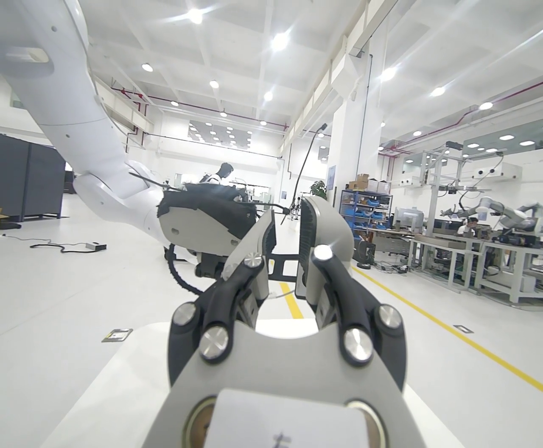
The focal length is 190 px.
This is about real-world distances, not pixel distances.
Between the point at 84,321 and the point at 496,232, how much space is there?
5.004 m

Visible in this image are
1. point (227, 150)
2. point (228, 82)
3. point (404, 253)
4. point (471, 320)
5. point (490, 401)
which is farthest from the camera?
point (227, 150)

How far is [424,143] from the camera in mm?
6454

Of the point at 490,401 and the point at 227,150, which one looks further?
the point at 227,150

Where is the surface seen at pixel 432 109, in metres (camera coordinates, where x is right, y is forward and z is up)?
(4.369, 5.699, 3.018)

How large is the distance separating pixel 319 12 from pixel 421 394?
242.32 inches

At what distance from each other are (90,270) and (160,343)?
8.650 feet

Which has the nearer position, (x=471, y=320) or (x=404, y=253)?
(x=471, y=320)

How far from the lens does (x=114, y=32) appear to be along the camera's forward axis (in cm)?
472.9

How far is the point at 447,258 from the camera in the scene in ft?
11.147

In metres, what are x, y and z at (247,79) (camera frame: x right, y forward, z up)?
(-1.298, 6.106, 4.207)

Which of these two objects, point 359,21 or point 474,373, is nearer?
point 474,373

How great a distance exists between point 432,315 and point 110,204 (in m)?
2.812

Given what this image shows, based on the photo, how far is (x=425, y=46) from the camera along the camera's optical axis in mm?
4147

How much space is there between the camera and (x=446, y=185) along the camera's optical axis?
379.0cm

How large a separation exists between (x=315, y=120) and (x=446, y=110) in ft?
12.919

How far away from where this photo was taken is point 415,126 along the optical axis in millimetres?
6180

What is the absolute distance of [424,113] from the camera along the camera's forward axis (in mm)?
5877

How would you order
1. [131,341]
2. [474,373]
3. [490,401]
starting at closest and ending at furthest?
[131,341]
[490,401]
[474,373]

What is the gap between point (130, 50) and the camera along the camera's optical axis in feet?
17.263

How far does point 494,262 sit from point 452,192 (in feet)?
4.625

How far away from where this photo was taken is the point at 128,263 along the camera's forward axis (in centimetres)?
243.0

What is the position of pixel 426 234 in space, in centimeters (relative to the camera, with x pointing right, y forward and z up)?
(277.2, 377.2, -49.3)
